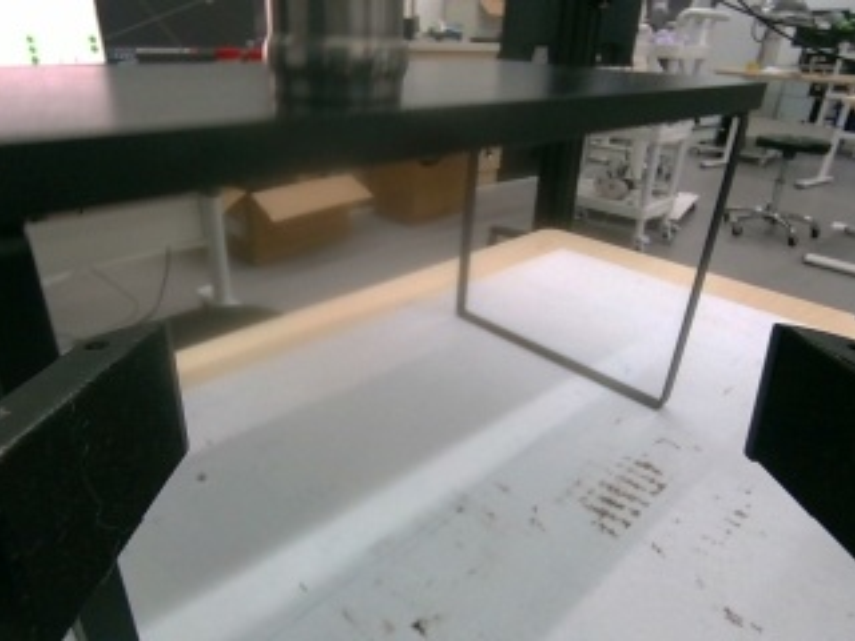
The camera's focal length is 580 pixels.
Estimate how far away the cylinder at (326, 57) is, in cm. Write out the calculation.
Real size ≈ 3.9 cm
Edges: (271, 57), (407, 57)
Apparent size = 407 − 271 = 136 px
Depth = focal length × real size / apparent size = 580 × 3.9 / 136 = 16.6 cm
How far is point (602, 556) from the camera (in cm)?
29.5
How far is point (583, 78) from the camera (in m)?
0.300
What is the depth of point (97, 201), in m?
0.116
